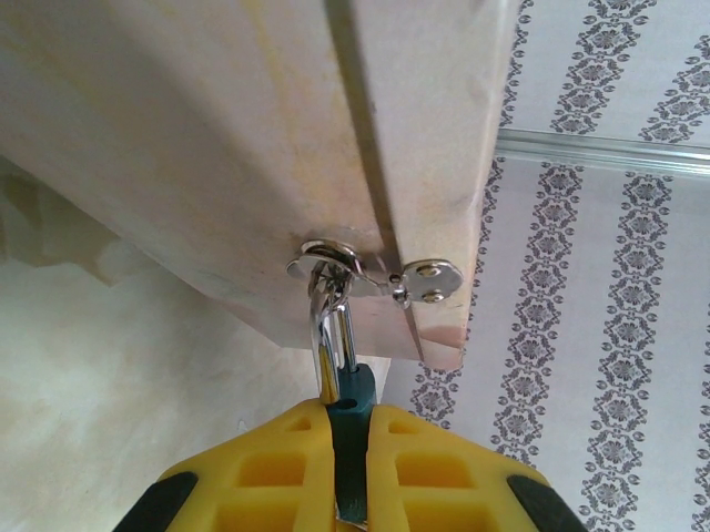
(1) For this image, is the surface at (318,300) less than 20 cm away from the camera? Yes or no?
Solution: yes
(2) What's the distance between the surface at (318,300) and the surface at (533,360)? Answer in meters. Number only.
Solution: 0.69
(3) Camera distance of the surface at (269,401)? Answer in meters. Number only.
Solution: 0.27
